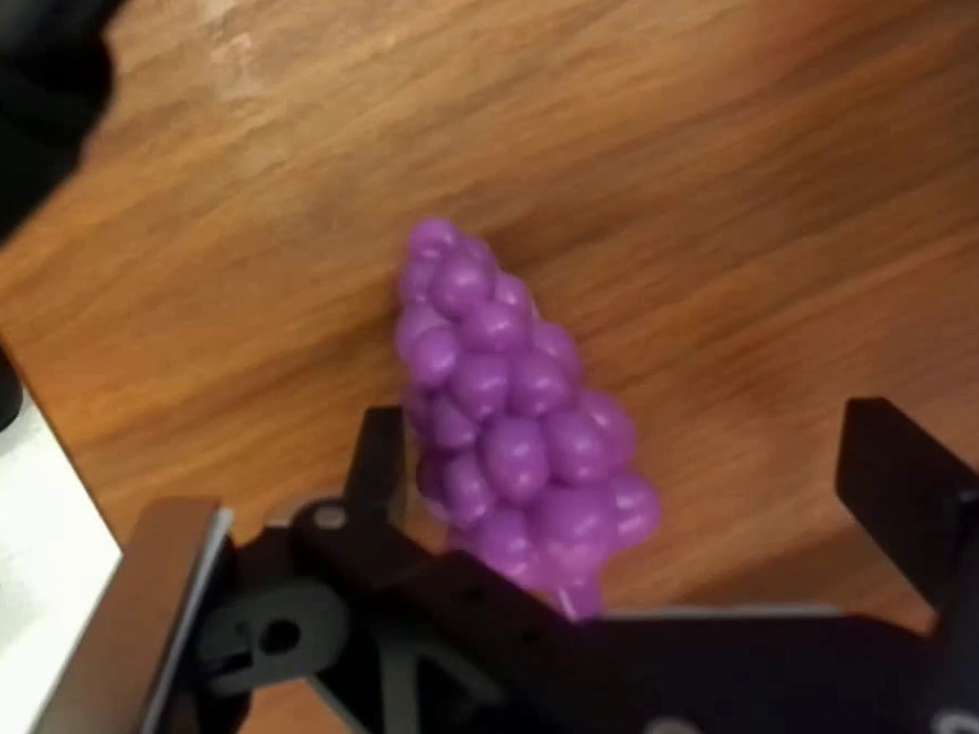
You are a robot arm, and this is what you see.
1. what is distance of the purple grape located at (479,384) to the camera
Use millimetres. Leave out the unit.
149
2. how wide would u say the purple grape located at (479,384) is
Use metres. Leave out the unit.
0.011
